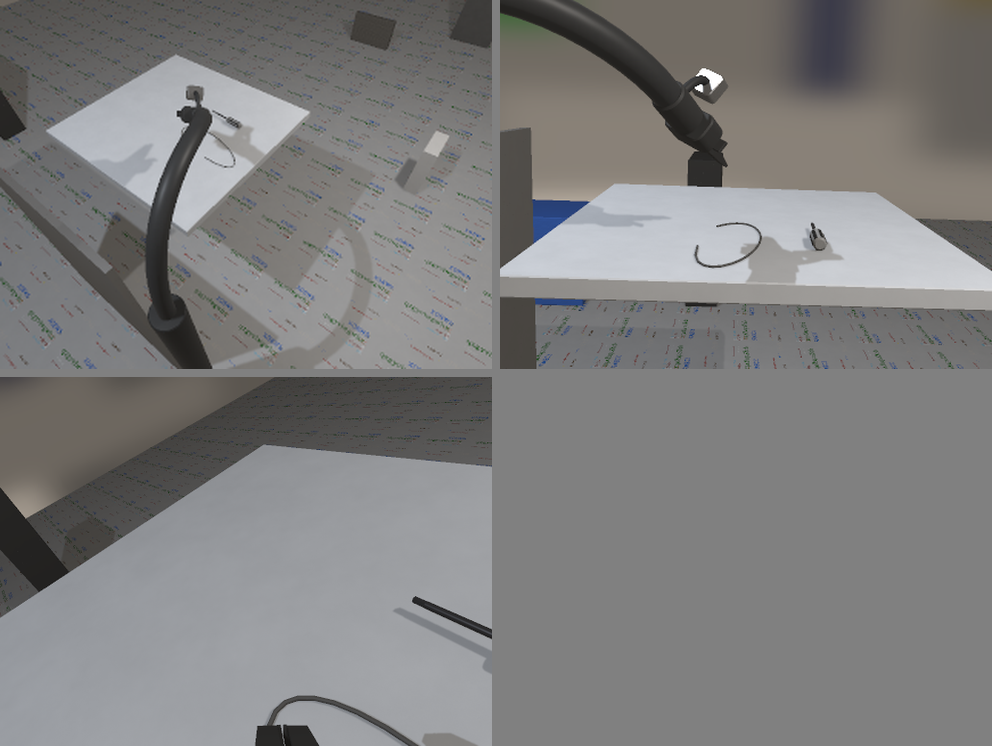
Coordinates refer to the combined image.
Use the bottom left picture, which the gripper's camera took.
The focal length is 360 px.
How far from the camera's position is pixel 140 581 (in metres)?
0.452

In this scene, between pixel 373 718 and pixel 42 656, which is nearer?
pixel 373 718

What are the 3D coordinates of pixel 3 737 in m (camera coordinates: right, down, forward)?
(-0.219, 0.159, 0.323)

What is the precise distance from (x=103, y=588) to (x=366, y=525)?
0.334m

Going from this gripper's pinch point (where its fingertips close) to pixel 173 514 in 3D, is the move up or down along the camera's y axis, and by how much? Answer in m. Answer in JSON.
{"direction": "up", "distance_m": 0.133}

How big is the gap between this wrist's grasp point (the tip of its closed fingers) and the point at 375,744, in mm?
130

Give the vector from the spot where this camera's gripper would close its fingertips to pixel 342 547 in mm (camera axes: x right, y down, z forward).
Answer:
(89, -73, 252)

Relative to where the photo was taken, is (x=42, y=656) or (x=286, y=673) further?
(x=42, y=656)

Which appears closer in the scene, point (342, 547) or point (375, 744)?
point (375, 744)

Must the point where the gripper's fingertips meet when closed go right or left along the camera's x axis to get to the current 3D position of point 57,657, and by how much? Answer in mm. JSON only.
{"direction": "left", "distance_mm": 215}

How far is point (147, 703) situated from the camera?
0.300 m

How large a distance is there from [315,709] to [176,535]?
33.5cm

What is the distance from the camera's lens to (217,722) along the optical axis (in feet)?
0.874

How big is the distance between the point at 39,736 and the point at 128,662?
0.092 m

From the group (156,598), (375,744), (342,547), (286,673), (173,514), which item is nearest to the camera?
(375,744)

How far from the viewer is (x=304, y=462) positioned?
564mm

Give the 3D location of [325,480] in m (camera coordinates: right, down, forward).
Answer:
(0.110, -0.112, 0.498)

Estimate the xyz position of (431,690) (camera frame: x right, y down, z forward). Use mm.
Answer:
(122, 85, 234)

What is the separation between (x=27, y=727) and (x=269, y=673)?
0.750ft

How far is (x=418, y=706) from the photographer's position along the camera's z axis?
230 millimetres

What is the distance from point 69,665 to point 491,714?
1.198 feet

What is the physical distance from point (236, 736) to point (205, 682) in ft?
0.187

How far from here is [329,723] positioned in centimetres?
23.9

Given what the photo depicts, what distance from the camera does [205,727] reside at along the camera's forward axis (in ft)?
0.875

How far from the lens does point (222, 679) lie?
295 millimetres

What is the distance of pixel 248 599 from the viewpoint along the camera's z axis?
0.360 m

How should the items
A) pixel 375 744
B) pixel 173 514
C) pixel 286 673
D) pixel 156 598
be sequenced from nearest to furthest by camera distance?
pixel 375 744, pixel 286 673, pixel 156 598, pixel 173 514
